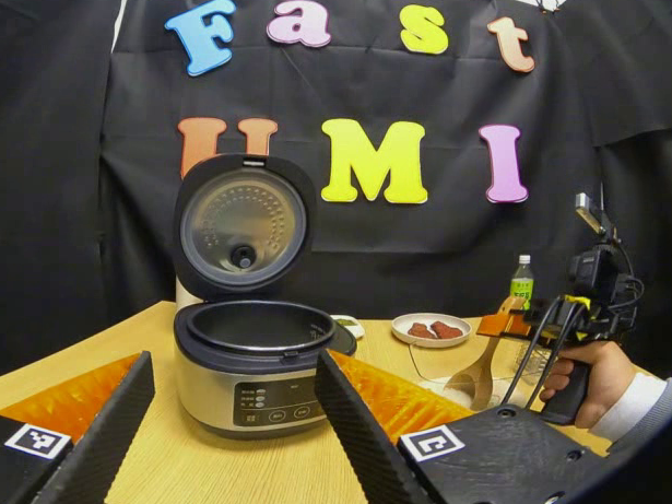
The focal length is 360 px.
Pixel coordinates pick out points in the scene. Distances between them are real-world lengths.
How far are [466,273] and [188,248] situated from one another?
0.931 meters

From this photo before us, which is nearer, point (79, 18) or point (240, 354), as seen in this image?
point (240, 354)

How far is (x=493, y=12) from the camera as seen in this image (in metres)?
1.007

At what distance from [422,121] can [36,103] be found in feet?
3.931

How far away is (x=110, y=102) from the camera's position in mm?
868

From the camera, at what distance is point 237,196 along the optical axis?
485 millimetres

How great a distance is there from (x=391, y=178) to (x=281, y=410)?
890 mm

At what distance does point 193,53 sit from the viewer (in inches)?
36.37

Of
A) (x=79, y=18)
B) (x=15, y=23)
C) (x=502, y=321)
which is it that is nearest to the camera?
(x=502, y=321)

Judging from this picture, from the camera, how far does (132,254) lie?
0.978 meters

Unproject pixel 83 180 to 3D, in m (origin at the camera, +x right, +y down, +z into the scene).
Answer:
(-0.761, -0.232, 0.838)

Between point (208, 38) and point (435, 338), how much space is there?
1.240 m

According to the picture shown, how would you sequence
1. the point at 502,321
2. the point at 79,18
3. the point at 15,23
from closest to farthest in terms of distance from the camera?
1. the point at 502,321
2. the point at 15,23
3. the point at 79,18

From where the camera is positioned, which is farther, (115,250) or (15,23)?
(115,250)

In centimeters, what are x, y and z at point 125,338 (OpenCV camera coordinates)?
(-42.4, 22.3, 61.5)

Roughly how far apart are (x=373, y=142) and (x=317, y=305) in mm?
610

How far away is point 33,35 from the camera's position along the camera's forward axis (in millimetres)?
493

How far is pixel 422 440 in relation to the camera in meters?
0.083

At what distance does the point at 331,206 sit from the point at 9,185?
3.108 feet

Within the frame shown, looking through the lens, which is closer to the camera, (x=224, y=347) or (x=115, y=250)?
(x=224, y=347)

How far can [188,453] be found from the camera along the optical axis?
12.76 inches

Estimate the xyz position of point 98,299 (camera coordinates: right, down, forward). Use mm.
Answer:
(-766, 206, 954)

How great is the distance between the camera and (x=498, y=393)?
0.506 metres
